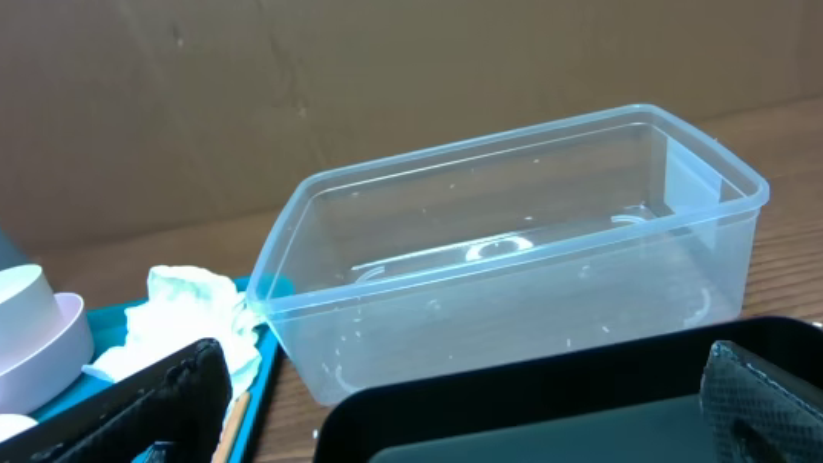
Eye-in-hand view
1. The small pale round bowl at (29,384) left of the gripper? Return a boolean.
True
2. Vertical offset of the small pale round bowl at (29,384) w.r.t. gripper axis, end-effector frame. Use a full sentence.
The end-effector-frame vertical offset from the gripper line to the small pale round bowl at (29,384) comes out to 21.1 cm down.
